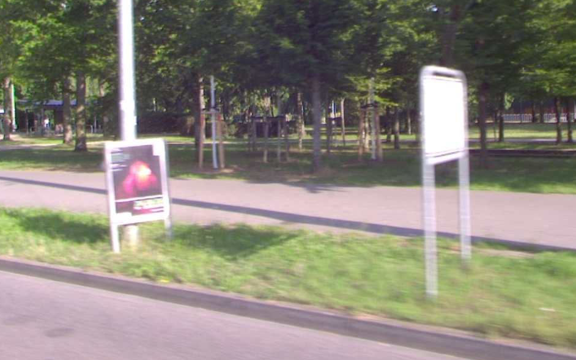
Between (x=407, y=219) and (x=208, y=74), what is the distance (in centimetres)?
842

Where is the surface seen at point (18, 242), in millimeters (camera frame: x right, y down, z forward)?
(-3297, 722, 7437)

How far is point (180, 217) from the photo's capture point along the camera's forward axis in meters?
8.20

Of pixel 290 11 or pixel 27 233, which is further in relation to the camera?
pixel 290 11

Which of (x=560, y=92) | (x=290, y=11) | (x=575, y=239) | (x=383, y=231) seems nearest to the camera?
(x=575, y=239)

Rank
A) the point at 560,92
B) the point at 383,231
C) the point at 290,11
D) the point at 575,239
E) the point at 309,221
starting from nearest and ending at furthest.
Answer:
the point at 575,239 → the point at 383,231 → the point at 309,221 → the point at 290,11 → the point at 560,92

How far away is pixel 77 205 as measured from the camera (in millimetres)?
9867

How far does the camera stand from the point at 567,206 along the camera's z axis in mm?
8266

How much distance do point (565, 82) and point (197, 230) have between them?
20098 mm

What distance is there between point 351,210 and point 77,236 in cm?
365

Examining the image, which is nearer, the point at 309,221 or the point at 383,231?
the point at 383,231

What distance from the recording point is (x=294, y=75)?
40.2 feet

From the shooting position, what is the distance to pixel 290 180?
12196 millimetres

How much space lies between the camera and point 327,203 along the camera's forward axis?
9115mm

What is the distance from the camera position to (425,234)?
692 centimetres

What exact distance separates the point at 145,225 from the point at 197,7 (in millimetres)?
10608

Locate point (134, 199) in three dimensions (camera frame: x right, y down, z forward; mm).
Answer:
(-1721, 206, 6783)

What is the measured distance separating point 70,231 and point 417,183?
241 inches

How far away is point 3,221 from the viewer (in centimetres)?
850

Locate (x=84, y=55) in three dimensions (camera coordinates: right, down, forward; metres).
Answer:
(-5.94, -3.52, 17.35)

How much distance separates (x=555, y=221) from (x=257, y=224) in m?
3.65

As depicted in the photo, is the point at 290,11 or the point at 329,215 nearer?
the point at 329,215

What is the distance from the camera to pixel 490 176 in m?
12.1
